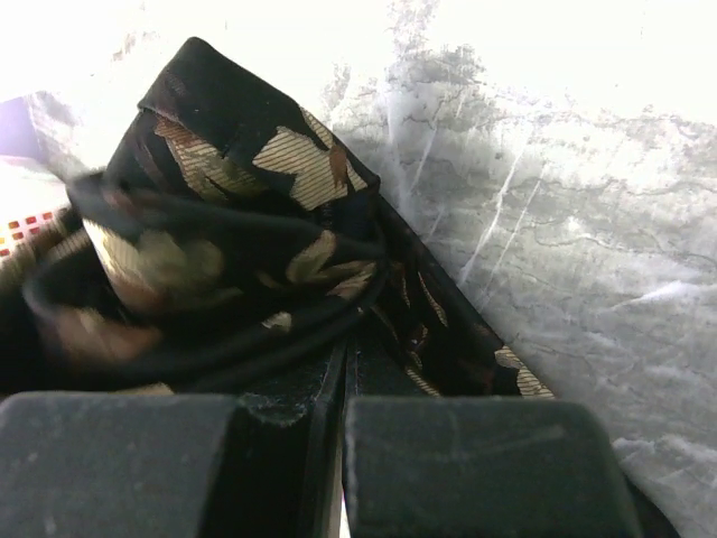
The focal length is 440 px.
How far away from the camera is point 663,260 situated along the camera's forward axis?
0.080 metres

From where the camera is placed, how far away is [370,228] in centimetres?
12.4

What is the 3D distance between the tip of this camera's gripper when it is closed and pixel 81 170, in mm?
380

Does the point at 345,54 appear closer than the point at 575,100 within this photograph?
No

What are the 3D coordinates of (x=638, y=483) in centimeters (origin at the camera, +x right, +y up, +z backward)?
(6.1, -4.9, -9.8)

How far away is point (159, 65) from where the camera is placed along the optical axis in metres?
0.212

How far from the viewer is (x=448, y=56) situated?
0.099m

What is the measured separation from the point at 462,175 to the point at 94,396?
91 millimetres

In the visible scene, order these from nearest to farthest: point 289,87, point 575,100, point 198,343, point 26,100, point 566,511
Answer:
point 566,511
point 575,100
point 198,343
point 289,87
point 26,100

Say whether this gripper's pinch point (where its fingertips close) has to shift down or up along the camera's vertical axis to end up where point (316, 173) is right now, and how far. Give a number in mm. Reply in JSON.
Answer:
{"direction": "up", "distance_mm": 42}

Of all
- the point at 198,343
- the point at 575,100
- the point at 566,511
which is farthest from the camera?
the point at 198,343

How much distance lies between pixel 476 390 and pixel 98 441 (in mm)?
101

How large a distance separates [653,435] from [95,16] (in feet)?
1.066

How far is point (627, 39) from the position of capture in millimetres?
74

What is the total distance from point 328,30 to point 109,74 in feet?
0.696

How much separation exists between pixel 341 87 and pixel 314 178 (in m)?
0.035

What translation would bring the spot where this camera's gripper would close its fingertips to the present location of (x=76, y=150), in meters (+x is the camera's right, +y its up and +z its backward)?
(-0.258, 0.123, -0.245)

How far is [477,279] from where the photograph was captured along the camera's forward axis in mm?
113

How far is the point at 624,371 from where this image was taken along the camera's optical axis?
92mm

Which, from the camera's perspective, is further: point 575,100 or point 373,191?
point 373,191

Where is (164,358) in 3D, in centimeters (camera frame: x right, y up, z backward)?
(-4.7, -2.1, -10.1)

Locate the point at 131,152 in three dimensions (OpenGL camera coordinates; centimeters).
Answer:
(-5.4, 2.6, -10.0)

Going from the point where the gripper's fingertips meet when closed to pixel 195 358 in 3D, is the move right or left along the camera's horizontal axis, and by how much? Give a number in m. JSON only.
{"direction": "left", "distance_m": 0.034}

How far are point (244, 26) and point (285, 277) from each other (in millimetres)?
99

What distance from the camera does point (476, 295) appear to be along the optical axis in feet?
0.377

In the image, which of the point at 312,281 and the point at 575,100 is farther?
the point at 312,281

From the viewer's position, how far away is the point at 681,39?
0.069 metres
